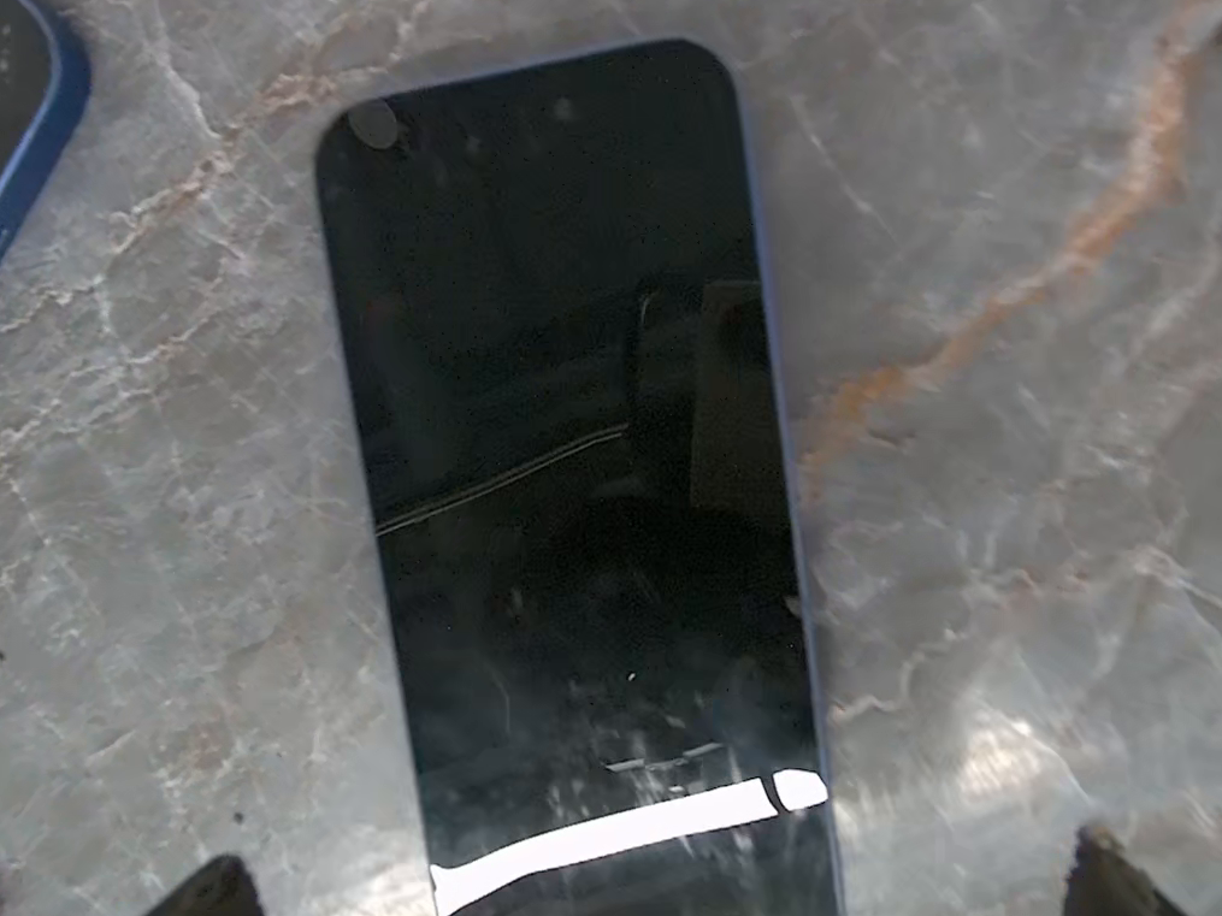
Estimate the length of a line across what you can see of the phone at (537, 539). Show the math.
Actual size ≈ 7.1 cm
Opposite edges: (381, 565), (790, 499)
Size in pixels = sqrt((790 - 381)^2 + (565 - 499)^2) = 414 px
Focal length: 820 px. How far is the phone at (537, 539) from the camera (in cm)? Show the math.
Distance from the camera = focal length * actual size / size in pixels = 820 * 7.1 / 414 = 14.1 cm
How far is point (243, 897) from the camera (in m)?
0.093
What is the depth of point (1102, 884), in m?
0.089
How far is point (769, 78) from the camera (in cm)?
13.4
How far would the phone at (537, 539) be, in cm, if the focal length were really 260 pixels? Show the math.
Distance from the camera = focal length * actual size / size in pixels = 260 * 7.1 / 414 = 4.5 cm
